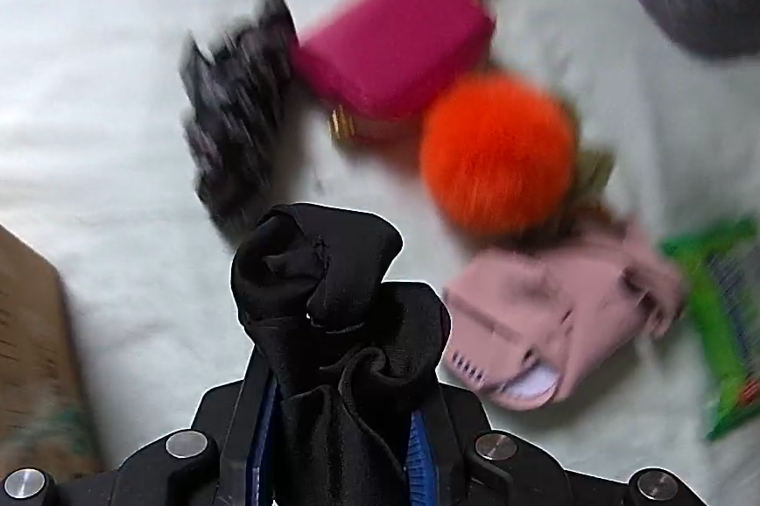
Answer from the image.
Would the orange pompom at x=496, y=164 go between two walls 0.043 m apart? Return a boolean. False
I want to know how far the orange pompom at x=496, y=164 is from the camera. Maybe 8 in.
